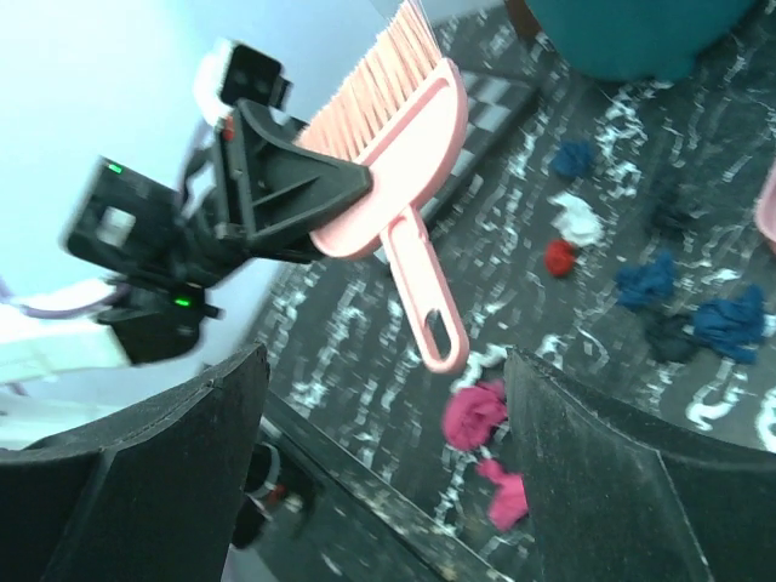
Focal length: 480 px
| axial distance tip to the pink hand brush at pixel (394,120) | 140 millimeters |
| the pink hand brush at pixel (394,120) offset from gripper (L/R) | right 4 millimeters |
